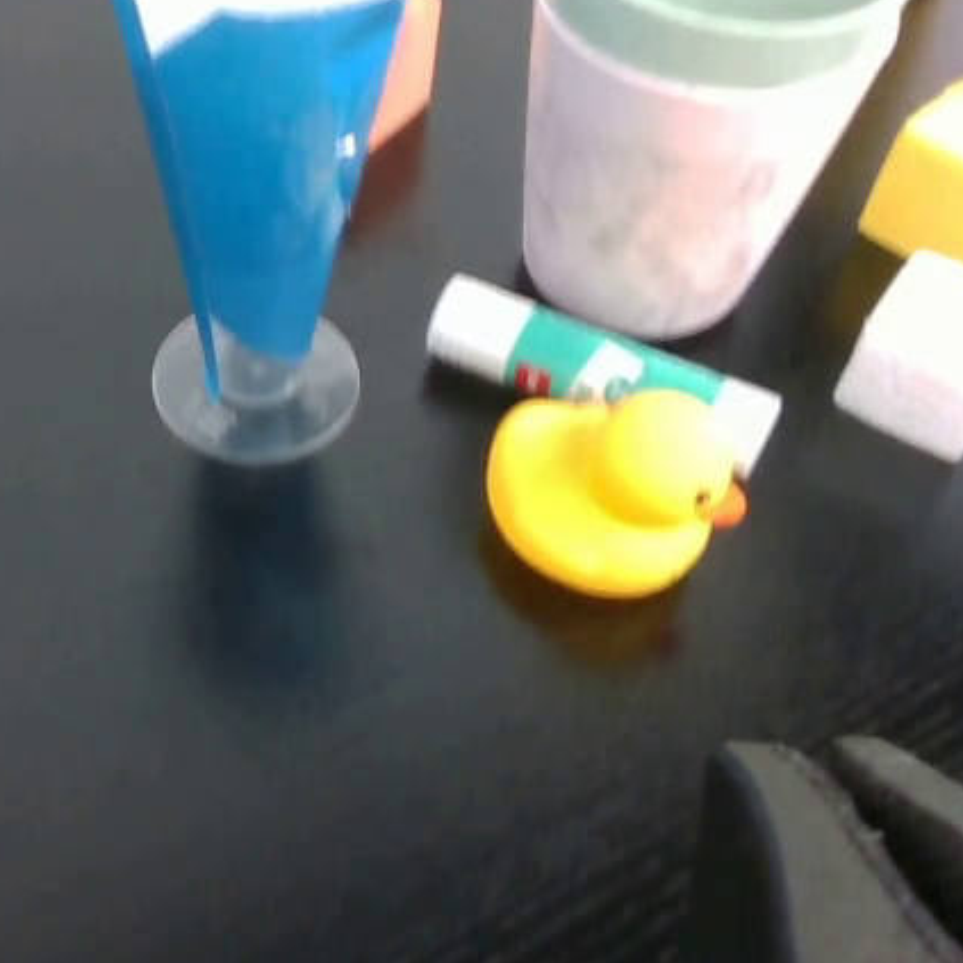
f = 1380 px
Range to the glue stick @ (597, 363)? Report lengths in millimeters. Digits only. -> 324
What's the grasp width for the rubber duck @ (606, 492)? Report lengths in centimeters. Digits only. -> 5.2
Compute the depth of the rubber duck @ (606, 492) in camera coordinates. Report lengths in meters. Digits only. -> 0.288
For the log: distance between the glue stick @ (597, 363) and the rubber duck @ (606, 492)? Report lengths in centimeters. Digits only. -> 4.8
